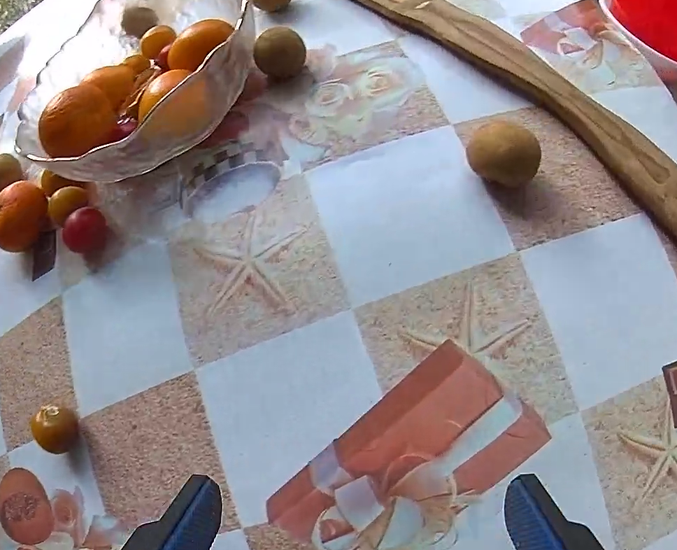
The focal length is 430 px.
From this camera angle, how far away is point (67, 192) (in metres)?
0.180

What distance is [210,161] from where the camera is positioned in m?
0.188

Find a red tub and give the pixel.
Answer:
(673,10)

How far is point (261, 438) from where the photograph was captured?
146 millimetres

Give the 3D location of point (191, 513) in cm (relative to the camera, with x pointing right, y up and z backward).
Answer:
(-3.5, -5.3, -8.5)

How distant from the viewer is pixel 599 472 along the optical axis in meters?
0.121

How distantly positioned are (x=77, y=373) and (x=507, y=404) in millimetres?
182

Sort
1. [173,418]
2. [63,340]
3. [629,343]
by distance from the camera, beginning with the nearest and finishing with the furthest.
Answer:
1. [629,343]
2. [173,418]
3. [63,340]

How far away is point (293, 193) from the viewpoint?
0.175 meters

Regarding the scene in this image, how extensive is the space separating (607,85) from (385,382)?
0.586ft

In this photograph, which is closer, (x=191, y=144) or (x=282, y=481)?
(x=282, y=481)

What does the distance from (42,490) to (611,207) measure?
290 mm

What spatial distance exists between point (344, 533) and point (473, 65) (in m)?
0.209

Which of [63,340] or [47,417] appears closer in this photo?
[47,417]

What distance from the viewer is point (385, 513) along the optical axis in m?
0.130

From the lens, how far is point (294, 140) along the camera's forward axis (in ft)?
0.602

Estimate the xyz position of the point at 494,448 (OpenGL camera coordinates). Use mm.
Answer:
(54, -58, -131)

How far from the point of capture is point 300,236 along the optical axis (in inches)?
6.61
